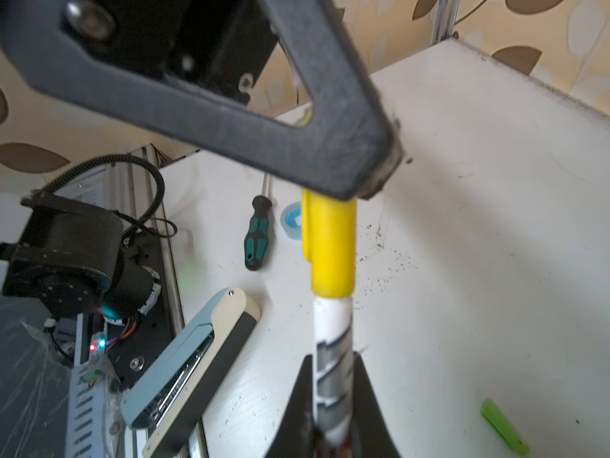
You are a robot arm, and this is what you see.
is pixel (433,211) behind pixel (492,431) depth-wise Yes.
How far from the camera would you say pixel (76,62) is? 55 millimetres.
So how much further back is pixel (392,18) than pixel (133,370), then? 244 millimetres.
Estimate the distance from the camera to pixel (456,153). 389 millimetres.
So how far away from us is pixel (83,298) in this picture? 262 millimetres.
how far away is pixel (433,211) from pixel (133,370) 409 millimetres.
